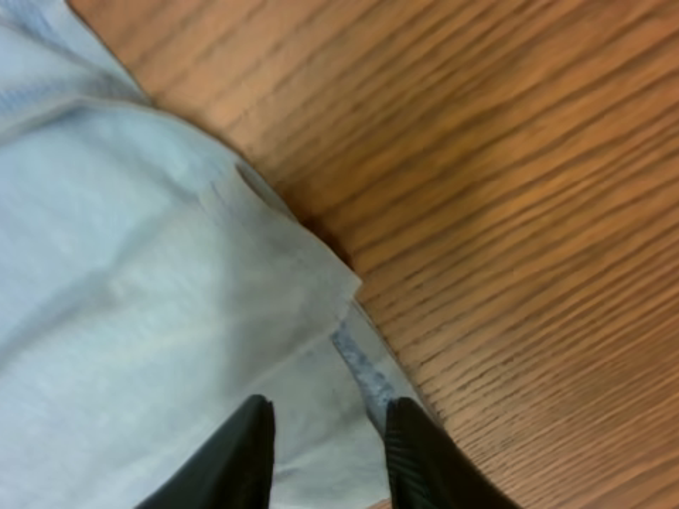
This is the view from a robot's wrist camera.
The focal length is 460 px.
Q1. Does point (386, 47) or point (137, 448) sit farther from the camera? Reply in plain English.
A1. Point (137, 448) is the farther one.

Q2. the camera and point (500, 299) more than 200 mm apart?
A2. no

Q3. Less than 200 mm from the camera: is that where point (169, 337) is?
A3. yes

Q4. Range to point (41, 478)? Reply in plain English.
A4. Roughly 176 mm.

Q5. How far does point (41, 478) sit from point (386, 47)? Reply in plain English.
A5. It comes to 205 mm.

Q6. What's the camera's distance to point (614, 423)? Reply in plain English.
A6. Approximately 182 mm.

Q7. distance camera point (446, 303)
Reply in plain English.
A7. Estimated at 166 mm.

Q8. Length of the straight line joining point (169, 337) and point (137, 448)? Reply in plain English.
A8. I get 49 mm.

